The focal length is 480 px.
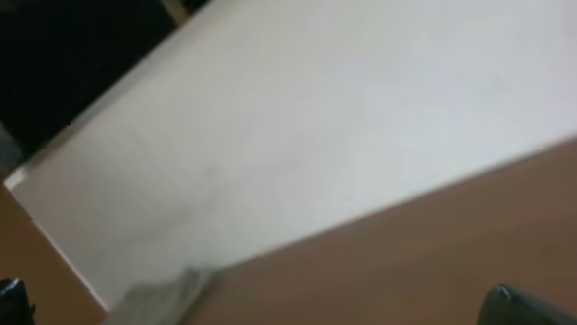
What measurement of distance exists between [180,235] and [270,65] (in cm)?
40.6

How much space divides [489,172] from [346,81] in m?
0.212

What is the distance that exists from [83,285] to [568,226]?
1.011 m

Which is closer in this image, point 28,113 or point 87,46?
point 87,46

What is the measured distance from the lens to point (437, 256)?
53.0cm

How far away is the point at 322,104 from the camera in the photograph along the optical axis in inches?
26.48

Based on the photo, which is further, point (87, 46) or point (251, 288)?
point (87, 46)

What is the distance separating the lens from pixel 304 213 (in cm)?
77.7

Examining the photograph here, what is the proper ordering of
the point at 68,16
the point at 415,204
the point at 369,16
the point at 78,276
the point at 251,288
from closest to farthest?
1. the point at 369,16
2. the point at 415,204
3. the point at 251,288
4. the point at 68,16
5. the point at 78,276

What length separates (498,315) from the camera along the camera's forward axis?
0.094m

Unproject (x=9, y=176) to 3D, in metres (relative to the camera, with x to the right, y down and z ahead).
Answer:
(-0.624, 0.032, 1.030)

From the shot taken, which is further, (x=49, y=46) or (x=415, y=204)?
(x=49, y=46)

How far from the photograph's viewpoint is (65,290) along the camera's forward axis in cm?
106.9

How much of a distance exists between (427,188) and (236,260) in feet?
1.244

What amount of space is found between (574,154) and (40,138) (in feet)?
3.053

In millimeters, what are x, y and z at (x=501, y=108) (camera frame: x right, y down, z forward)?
(255, -66, 592)

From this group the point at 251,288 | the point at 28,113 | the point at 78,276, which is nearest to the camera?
the point at 251,288

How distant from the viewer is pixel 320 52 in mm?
637

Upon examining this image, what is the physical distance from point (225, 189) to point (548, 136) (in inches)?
18.93

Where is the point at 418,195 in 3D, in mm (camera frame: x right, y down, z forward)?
(177, 45, 677)

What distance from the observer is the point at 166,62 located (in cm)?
73.6

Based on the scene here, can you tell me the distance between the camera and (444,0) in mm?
554

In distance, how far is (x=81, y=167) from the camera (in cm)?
92.7
